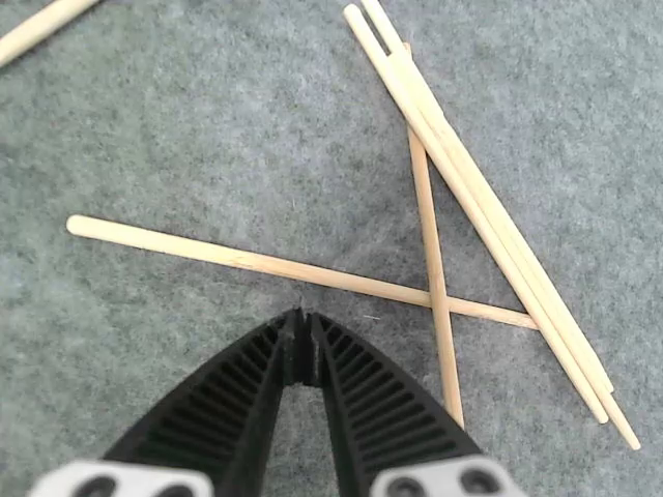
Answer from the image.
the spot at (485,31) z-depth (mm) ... 211
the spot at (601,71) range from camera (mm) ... 240
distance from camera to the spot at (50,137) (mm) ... 135
